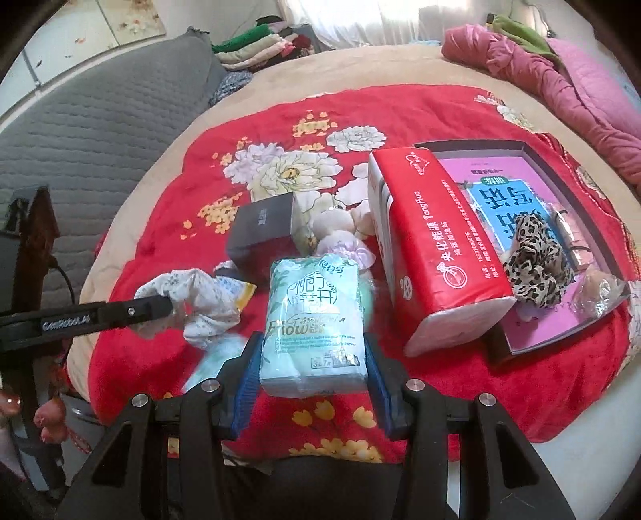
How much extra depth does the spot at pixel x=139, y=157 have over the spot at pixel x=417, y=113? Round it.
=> 23cm
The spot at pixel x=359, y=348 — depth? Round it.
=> 10cm
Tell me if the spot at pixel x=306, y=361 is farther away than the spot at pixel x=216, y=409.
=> yep
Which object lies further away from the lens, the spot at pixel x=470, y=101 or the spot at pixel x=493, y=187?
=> the spot at pixel x=470, y=101
